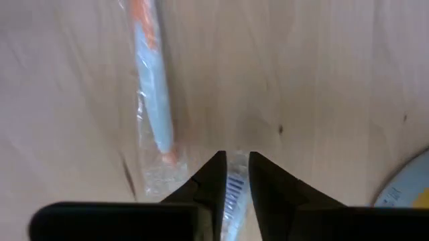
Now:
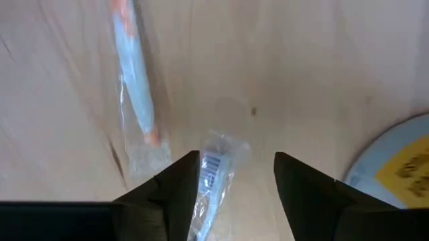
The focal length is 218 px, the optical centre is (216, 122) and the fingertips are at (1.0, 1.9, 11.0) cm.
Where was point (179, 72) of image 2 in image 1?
[201, 85]
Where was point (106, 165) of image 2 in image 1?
[118, 185]
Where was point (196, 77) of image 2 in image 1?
[219, 92]
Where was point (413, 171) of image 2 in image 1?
out of view
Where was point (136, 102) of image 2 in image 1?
[154, 120]
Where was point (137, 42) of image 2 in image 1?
[159, 56]
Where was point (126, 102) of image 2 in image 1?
[144, 119]
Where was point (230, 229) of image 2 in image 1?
out of view
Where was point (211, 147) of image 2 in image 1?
[233, 168]
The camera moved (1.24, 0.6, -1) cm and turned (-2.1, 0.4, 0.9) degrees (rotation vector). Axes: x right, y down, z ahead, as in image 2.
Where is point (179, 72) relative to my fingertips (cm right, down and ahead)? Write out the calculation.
In image 1: (201, 85)
Lens distortion: small
With the camera's turn undone = (201, 85) rotated by (2.1, -0.4, -0.9) degrees = (199, 77)
Disparity in x = 199 − 179 = 20 px
Pixels from centre = 199 − 216 = -17 px
Depth = (focal length × move right − pixels from centre × move ahead) / disparity = (218 × 1.24 − (-17) × (-1)) / 20 = (270.32 − 17) / 20 = 253.32 / 20 = 12.7 cm
Right of the camera = (x − centre x) × depth / focal length = (179 − 216) × 12.7 / 218 = -2.2 cm
Down from the camera = (y − centre y) × depth / focal length = (72 − 122) × 12.7 / 218 = -2.9 cm
Offset = (right, down, depth) − fingertips = (-2.2, -2.9, 12.7) − (1.0, 1.9, 11.0) = (-3.2, -4.8, 1.7) cm
Would closing now pinch that exact spot? no
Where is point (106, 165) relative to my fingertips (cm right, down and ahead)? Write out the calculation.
In image 1: (118, 185)
Lens distortion: small
With the camera's turn undone = (118, 185) rotated by (2.1, -0.4, -0.9) degrees = (118, 178)
Disparity in y = 178 − 165 = 13 px
Pixels from centre = 178 − 122 = 56 px
Depth = (focal length × move down − pixels from centre × move ahead) / disparity = (218 × 0.6 − 56 × (-1)) / 13 = (130.8 − (-56)) / 13 = 186.8 / 13 = 14.4 cm
Right of the camera = (x − centre x) × depth / focal length = (106 − 216) × 14.4 / 218 = -7.3 cm
Down from the camera = (y − centre y) × depth / focal length = (165 − 122) × 14.4 / 218 = 2.8 cm
Offset = (right, down, depth) − fingertips = (-7.3, 2.8, 14.4) − (1.0, 1.9, 11.0) = (-8.3, 0.9, 3.4) cm
Would closing now pinch that exact spot? no
